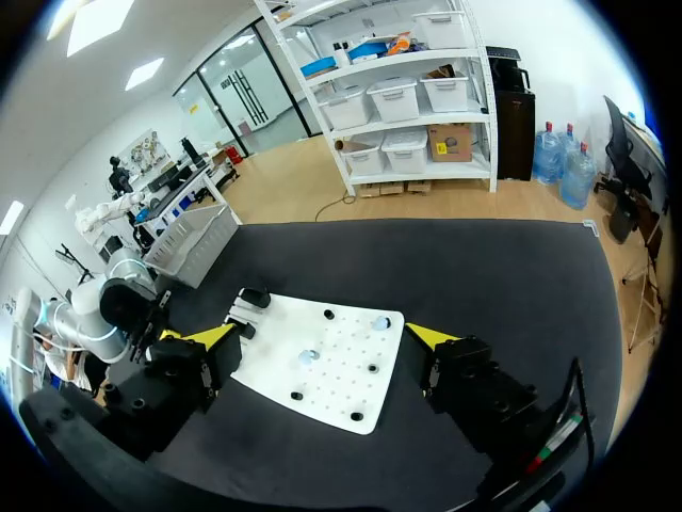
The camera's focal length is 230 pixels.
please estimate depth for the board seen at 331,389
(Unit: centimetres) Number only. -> 23
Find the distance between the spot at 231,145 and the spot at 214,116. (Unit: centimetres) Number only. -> 76
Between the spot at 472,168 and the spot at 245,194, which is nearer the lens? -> spot at 472,168
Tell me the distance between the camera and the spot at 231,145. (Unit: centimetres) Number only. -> 404
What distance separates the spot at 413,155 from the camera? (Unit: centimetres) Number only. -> 135
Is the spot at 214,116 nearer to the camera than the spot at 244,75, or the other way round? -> spot at 244,75
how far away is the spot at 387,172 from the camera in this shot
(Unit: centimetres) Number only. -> 159
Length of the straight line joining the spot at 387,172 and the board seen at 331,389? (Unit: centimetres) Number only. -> 161
